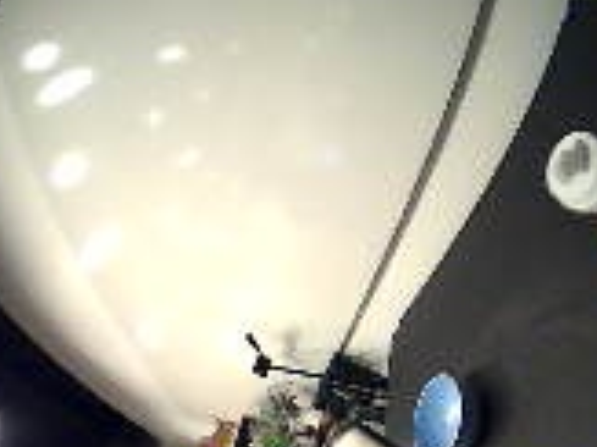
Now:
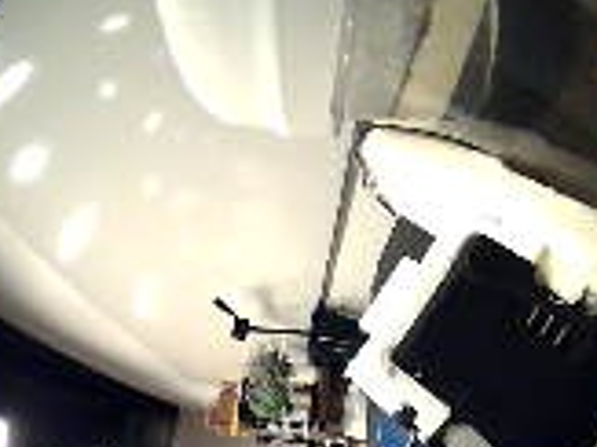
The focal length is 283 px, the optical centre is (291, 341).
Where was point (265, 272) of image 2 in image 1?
[293, 317]
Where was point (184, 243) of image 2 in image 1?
[228, 279]
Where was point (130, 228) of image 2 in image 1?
[179, 256]
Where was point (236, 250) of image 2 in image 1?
[274, 293]
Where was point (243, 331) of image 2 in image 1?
[265, 369]
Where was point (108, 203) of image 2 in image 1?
[166, 228]
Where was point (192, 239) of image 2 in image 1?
[236, 277]
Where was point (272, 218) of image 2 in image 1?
[316, 269]
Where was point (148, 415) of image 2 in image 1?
[129, 444]
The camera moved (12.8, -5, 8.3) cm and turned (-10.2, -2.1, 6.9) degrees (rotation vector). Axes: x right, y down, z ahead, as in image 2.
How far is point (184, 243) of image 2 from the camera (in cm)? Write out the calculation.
Same point in image 1: (228, 279)
Lens distortion: too large to triangulate
Depth ≈ 91.0 cm
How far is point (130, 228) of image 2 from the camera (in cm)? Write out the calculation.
Same point in image 1: (179, 256)
Lens distortion: too large to triangulate
Depth ≈ 85.6 cm
